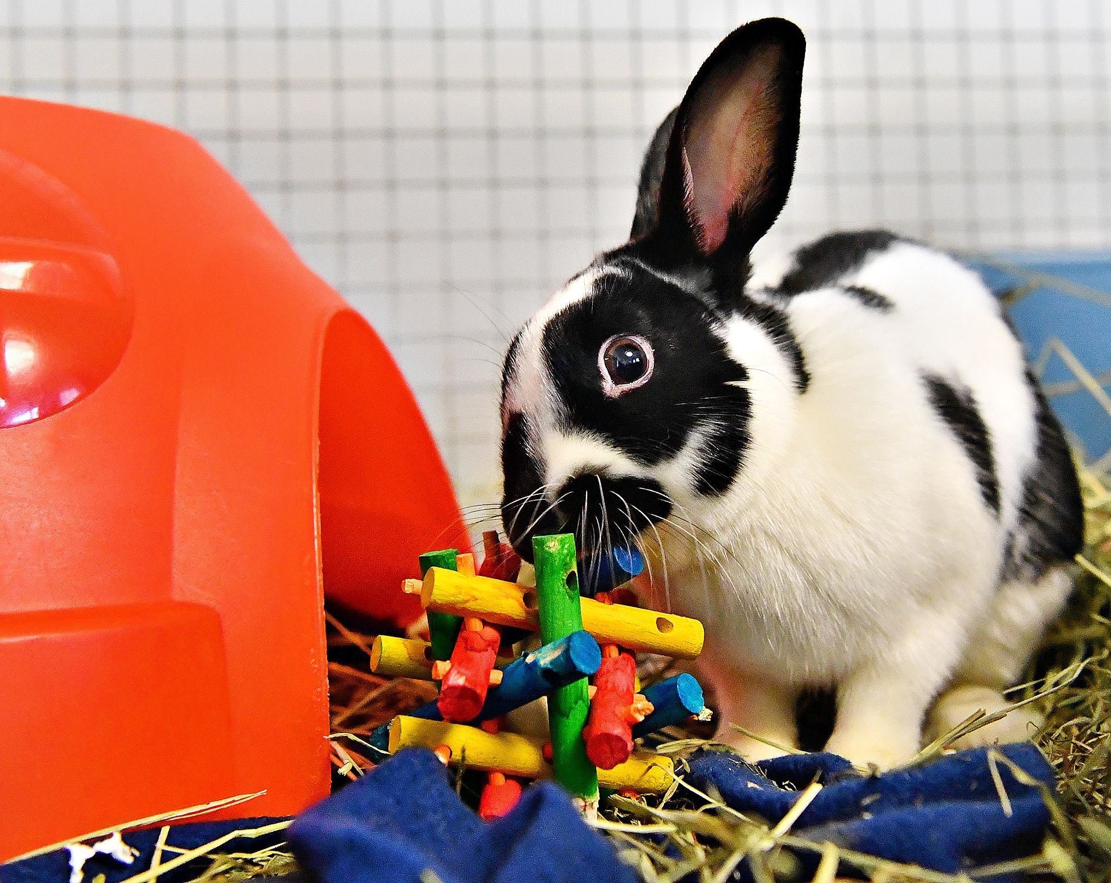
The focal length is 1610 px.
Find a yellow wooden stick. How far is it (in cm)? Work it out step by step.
Location: (521, 754)
Edge pixels: (390, 730), (672, 778)
Size in pixels = sqrt((672 - 390)^2 + (778 - 730)^2) = 286 px
Physical size: about 9.6 cm
Depth = focal length * physical size / size in pixels = 1610 * 9.6 / 286 = 54.0 cm
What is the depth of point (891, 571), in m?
0.589
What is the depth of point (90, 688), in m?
0.523
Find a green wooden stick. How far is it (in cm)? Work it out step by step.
Location: (574, 693)
Edge pixels: (552, 535), (583, 799)
Size in pixels = sqrt((583 - 552)^2 + (799 - 535)^2) = 266 px
Physical size: about 8.6 cm
Depth = focal length * physical size / size in pixels = 1610 * 8.6 / 266 = 52.1 cm
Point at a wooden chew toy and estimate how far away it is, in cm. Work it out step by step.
Location: (539, 672)
Edge pixels: (379, 638), (699, 712)
Size in pixels = sqrt((699 - 379)^2 + (712 - 638)^2) = 328 px
Physical size: about 10.7 cm
Depth = focal length * physical size / size in pixels = 1610 * 10.7 / 328 = 52.5 cm
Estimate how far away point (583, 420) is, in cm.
54.0
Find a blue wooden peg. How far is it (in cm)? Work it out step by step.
Location: (671, 703)
Edge pixels: (632, 734), (697, 682)
Size in pixels = sqrt((697 - 632)^2 + (734 - 682)^2) = 83 px
Physical size: about 2.7 cm
Depth = focal length * physical size / size in pixels = 1610 * 2.7 / 83 = 52.4 cm
